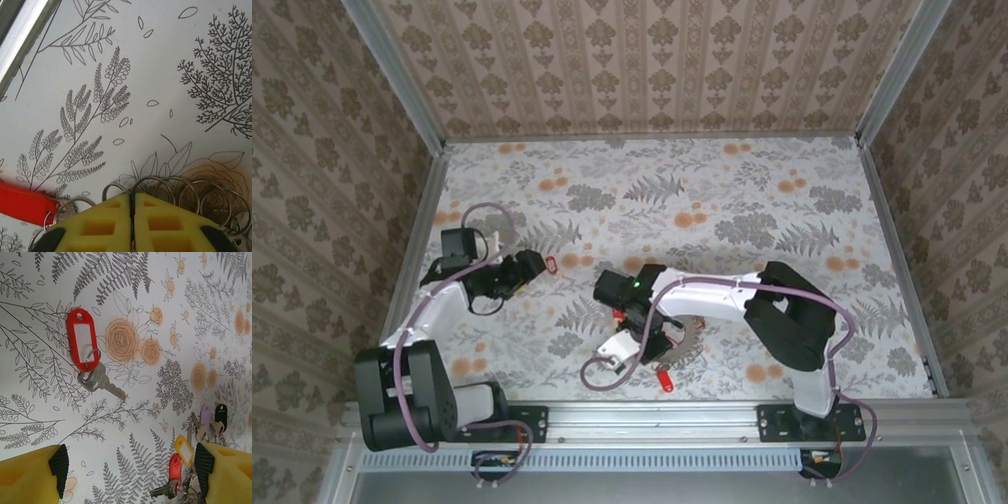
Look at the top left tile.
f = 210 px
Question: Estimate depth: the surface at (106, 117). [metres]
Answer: around 0.098 metres

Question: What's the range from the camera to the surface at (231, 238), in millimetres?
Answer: around 104 millimetres

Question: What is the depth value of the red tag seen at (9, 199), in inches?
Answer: around 4.4 inches

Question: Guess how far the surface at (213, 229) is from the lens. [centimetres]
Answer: around 6.1 centimetres

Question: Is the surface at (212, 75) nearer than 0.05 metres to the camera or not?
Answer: no

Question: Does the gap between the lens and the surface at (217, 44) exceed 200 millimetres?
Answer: no

